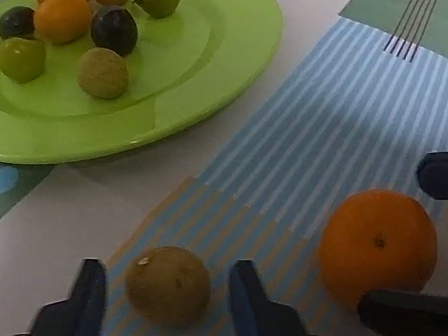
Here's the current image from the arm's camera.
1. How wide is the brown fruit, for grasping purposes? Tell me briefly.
Just about 2.6 cm.
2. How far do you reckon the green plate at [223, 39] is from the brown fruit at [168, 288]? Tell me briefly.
15.0 cm
